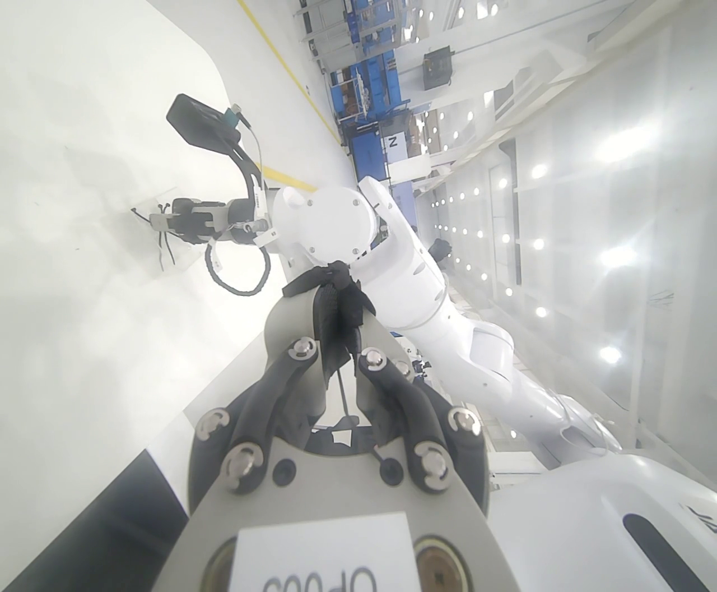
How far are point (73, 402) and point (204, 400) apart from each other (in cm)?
111.0

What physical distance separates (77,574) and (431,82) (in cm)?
633.7

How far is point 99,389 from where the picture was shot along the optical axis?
0.866 feet

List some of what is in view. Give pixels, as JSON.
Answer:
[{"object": "zip tie", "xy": [344, 392]}]

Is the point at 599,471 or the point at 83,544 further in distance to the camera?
the point at 83,544

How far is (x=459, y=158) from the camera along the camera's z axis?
20.036 feet

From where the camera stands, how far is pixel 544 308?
5.330 meters

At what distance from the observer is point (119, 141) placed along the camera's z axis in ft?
1.066

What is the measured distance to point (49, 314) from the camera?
23.6 cm

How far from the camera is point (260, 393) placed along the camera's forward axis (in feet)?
0.253

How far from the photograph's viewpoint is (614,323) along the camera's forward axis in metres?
4.194

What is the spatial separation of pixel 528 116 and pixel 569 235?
98.99 inches

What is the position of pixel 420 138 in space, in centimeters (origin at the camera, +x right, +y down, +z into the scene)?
(182.9, -375.8, 604.6)

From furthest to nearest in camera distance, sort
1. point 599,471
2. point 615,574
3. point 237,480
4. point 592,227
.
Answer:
point 592,227 → point 599,471 → point 615,574 → point 237,480

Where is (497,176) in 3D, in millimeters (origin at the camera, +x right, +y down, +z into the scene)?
(3590, -2775, 5888)

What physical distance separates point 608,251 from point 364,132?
4805 millimetres

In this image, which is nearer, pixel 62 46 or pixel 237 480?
pixel 237 480

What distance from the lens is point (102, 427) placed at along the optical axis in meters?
0.260
